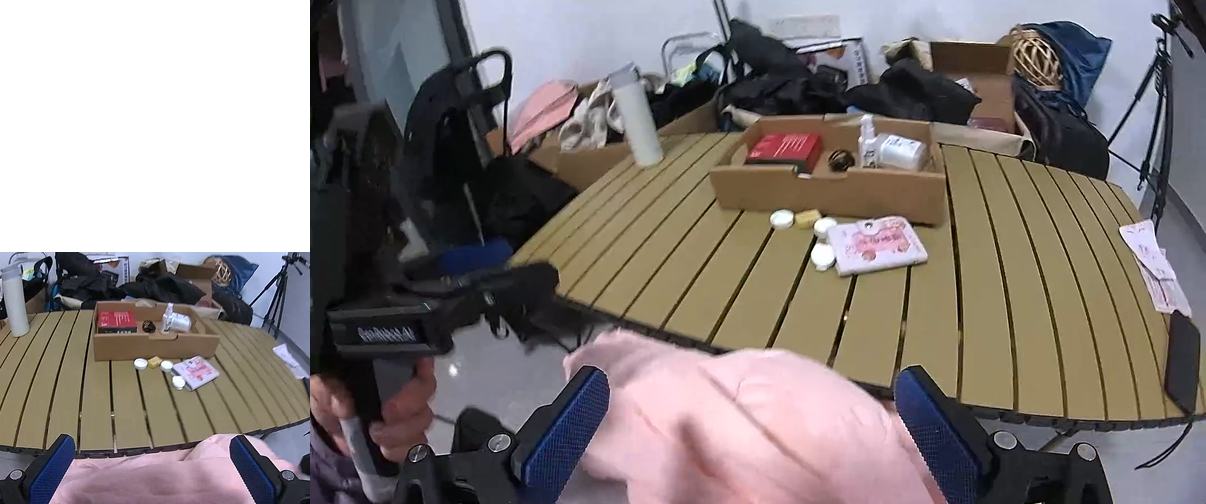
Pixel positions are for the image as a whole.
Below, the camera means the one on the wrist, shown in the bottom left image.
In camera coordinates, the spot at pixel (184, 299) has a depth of 69.6 cm.
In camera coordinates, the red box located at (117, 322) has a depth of 48.1 cm.
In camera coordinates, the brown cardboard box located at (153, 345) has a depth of 41.3 cm.
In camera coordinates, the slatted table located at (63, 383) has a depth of 34.1 cm.
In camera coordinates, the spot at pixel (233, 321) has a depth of 77.5 cm.
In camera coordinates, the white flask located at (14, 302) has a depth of 36.9 cm.
